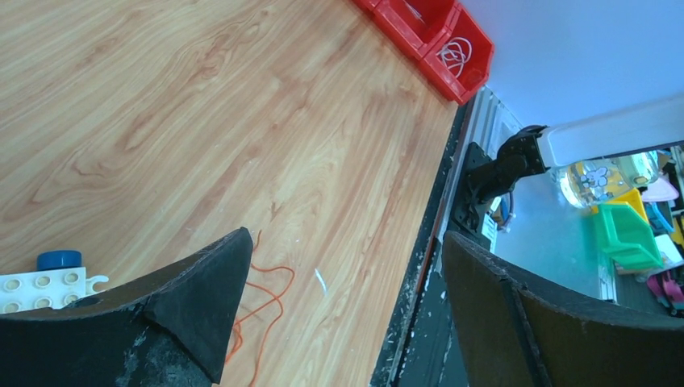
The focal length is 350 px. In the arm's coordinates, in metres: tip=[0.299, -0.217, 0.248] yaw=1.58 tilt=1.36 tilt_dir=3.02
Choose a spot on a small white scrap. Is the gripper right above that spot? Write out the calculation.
Small white scrap: at (319, 276)
Going straight down, the gripper lands at: (215, 301)
Error right in the picture ≈ 0.114 m
Error up in the picture ≈ 0.039 m
Picture right, in the arm's axes = (cos(yaw), sin(yaw)) = (cos(1.58), sin(1.58)) = (-0.009, 1.000)
Picture up, in the arm's axes = (-sin(yaw), cos(yaw)) = (-1.000, -0.009)
Move = error right * picture right + error up * picture up = 0.114 * (-0.009, 1.000) + 0.039 * (-1.000, -0.009) = (-0.040, 0.114) m
New position = tip + move = (0.299, -0.217) + (-0.040, 0.114) = (0.259, -0.103) m
Distance to move = sqrt((-0.040)^2 + 0.114^2) = 0.121 m
Lined up (within 0.02 m)? 0.121 >= 0.02, so no
